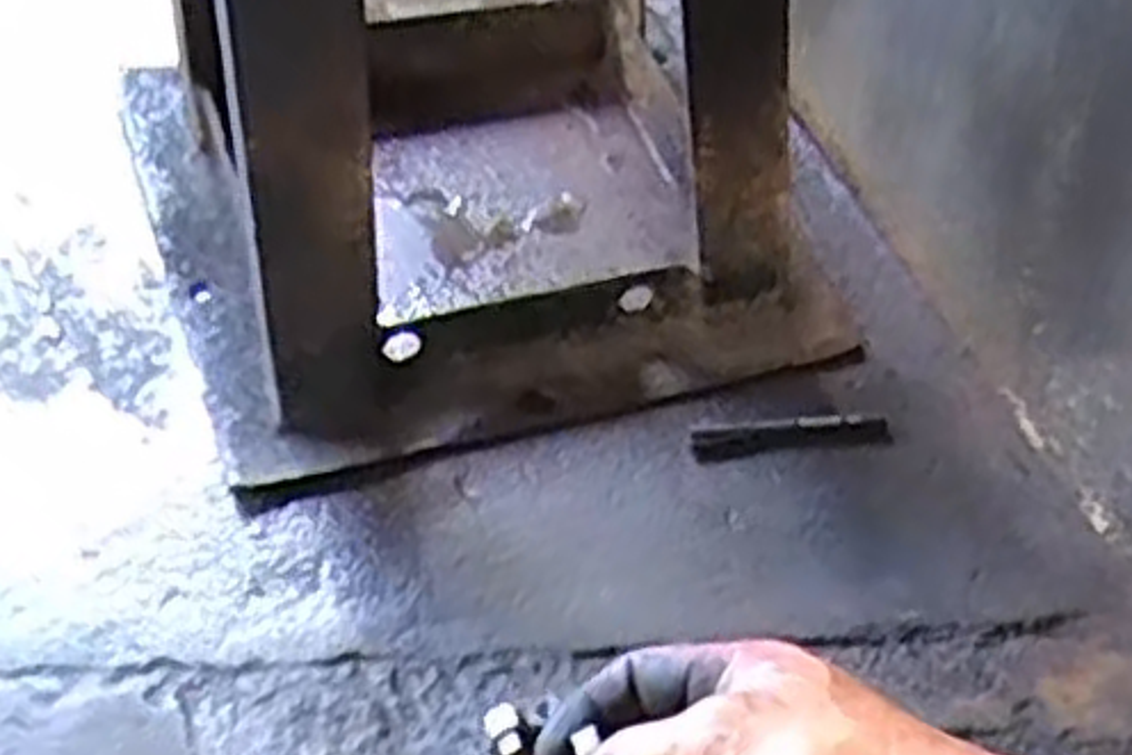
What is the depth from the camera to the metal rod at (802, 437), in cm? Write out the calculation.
Opposite edges: (689, 446), (888, 423)
Physical size across the view ≈ 13.1 cm
Size in the image = sqrt((888 - 689)^2 + (446 - 423)^2) = 200 px
Focal length ≈ 1370 px
Depth = focal length * physical size / size in the image = 1370 * 13.1 / 200 = 89.7 cm
